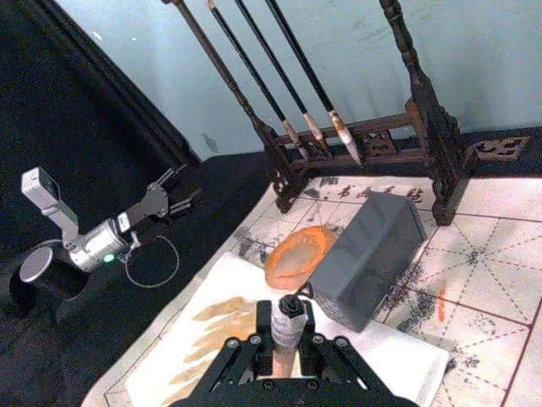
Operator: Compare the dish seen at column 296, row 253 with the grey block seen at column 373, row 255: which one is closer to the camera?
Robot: the grey block
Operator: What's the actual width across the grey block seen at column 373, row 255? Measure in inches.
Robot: 2.7 in
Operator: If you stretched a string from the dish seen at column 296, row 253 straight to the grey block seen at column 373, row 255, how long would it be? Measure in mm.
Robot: 144 mm
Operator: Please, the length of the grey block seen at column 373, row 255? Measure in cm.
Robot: 13.3 cm
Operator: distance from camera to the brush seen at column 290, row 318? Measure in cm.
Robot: 13.2 cm
